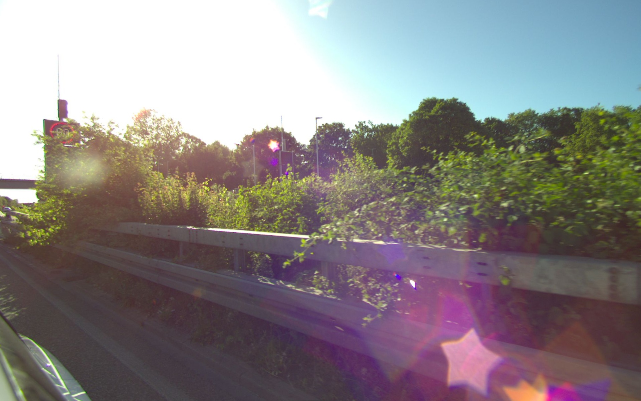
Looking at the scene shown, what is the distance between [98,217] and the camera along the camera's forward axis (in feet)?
21.5

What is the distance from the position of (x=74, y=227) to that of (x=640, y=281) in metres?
8.40

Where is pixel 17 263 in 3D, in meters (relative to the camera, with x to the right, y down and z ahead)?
(-8.15, 1.69, 9.10)

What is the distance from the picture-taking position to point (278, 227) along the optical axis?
13.9ft

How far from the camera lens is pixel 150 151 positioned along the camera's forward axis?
8489mm

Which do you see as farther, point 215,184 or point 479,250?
point 215,184

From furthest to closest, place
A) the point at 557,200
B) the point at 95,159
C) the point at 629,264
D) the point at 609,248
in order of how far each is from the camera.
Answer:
the point at 95,159
the point at 557,200
the point at 609,248
the point at 629,264

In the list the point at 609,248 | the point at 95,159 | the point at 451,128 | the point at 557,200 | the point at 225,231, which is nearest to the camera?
the point at 609,248

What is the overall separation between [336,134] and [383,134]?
15.6 meters

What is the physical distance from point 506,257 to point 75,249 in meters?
7.98

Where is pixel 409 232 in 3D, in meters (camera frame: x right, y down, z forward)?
(0.81, 0.28, 2.87)

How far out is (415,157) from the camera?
137 ft

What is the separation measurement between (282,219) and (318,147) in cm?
6936

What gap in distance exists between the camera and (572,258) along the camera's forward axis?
1686mm

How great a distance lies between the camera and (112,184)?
6.46m

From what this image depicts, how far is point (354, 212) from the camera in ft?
14.1

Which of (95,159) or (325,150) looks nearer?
(95,159)

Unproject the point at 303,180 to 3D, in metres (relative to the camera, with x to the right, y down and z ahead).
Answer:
(-0.22, -0.34, 6.04)

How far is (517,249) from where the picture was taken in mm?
1929

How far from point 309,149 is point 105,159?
69006 mm

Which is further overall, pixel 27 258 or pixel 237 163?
pixel 237 163

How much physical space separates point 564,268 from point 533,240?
23 cm

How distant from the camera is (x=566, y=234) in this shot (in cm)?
175
